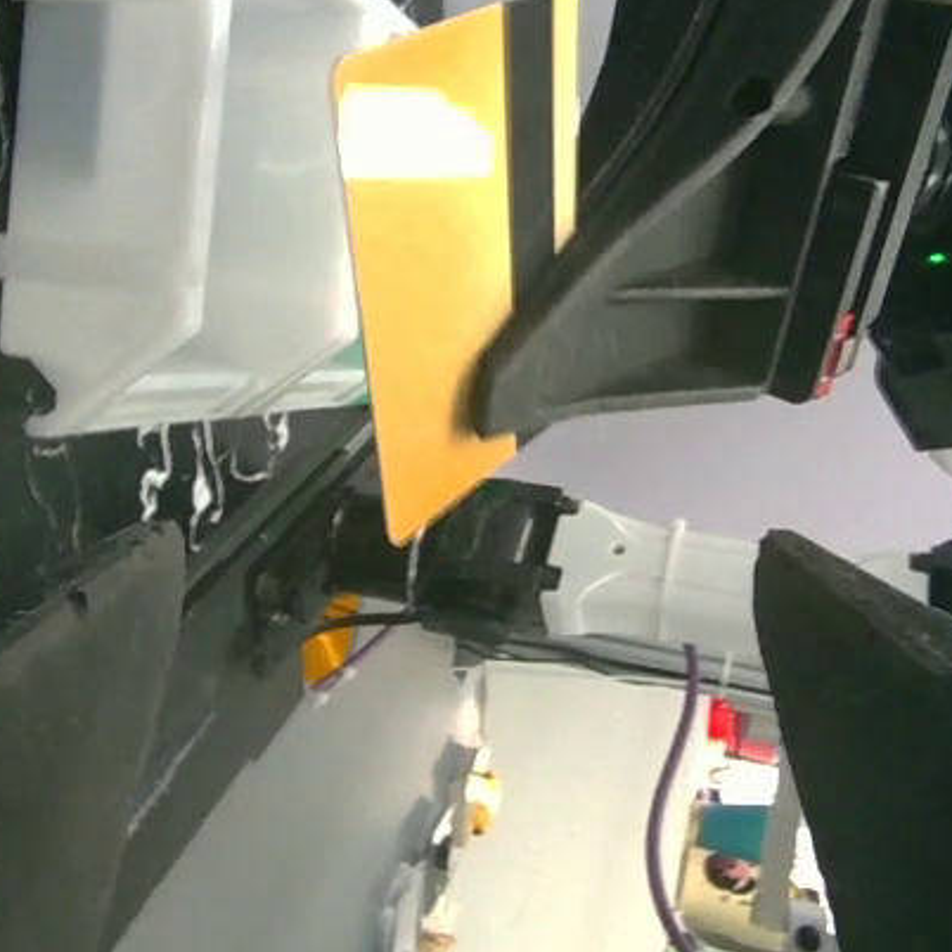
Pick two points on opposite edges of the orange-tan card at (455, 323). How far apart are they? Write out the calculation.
Real size ≈ 8.4 cm
Opposite edges: (455, 17), (455, 503)
Size in the image = 503 − 17 = 486 px
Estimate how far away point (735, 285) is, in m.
0.214
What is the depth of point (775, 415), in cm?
82.4
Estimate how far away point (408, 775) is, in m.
0.865
